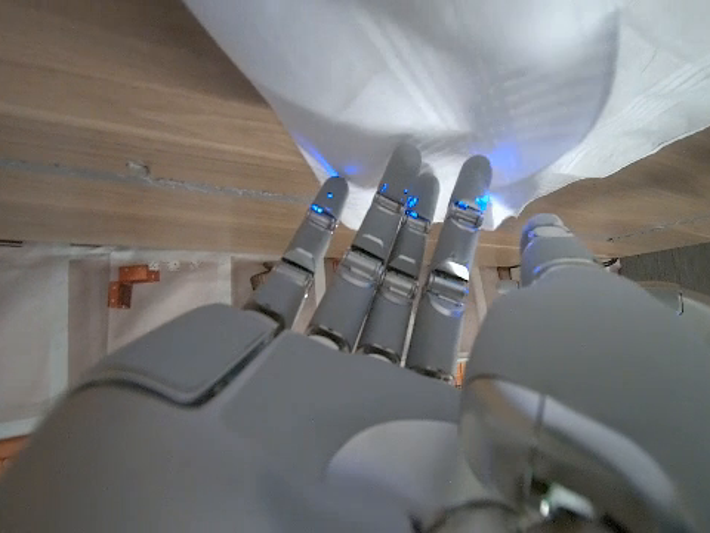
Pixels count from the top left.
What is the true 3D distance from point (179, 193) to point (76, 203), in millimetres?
Between point (179, 193) and point (76, 203), the distance is 107 mm.
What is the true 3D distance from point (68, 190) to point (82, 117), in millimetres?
Between point (68, 190) and point (82, 117), the distance is 133 mm.
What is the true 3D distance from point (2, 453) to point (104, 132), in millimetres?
Between point (2, 453) and point (104, 132), the distance is 455 mm.
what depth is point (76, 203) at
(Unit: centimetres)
The distance between the lens and point (76, 203) is 34.1 cm.
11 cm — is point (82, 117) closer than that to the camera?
no
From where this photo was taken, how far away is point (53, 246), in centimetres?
Point (53, 246) is at a depth of 49.0 cm.
